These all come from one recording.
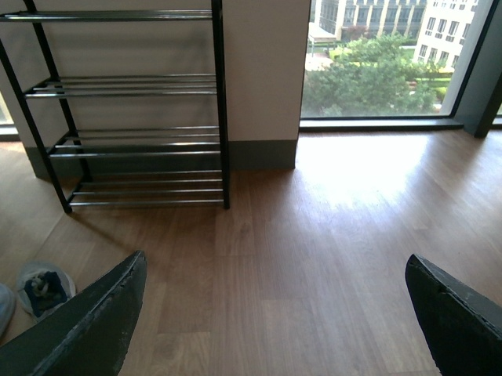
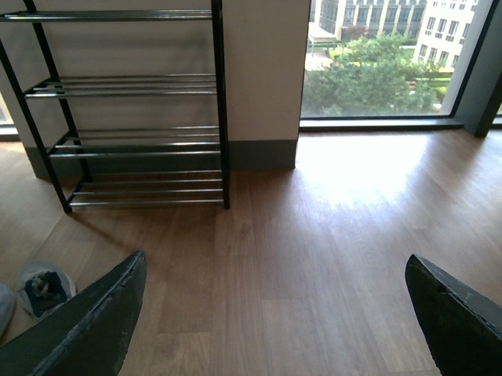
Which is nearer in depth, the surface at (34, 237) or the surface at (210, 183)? the surface at (34, 237)
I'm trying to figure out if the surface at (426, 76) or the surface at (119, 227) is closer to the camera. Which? the surface at (119, 227)
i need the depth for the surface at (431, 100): about 58.4 inches
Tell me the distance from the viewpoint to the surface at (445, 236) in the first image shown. about 33.9 inches
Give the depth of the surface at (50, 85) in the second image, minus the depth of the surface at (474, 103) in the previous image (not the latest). -20.5 inches
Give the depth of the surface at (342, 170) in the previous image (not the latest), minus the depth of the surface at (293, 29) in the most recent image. 11.6 inches
